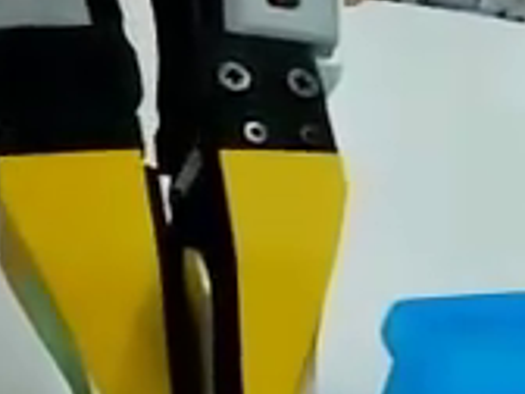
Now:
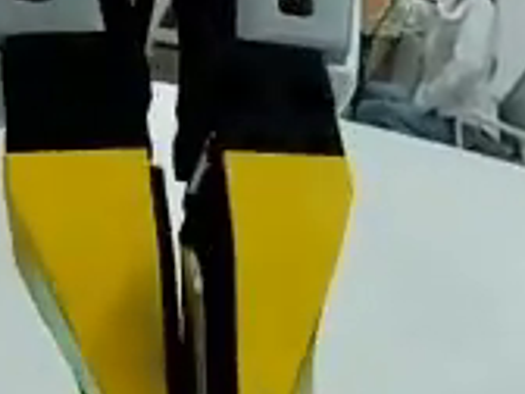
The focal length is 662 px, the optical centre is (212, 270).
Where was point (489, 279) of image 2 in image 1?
out of view
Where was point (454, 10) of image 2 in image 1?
out of view
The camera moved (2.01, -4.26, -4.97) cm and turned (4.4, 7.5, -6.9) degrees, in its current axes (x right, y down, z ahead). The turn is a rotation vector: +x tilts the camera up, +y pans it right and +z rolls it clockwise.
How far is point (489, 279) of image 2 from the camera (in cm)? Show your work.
Match in image 1: out of view, so can't triangulate
Depth by eye ~ 56.7 cm
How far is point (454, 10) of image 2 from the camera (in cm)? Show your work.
Match in image 1: out of view, so can't triangulate
Depth by eye ~ 208.0 cm
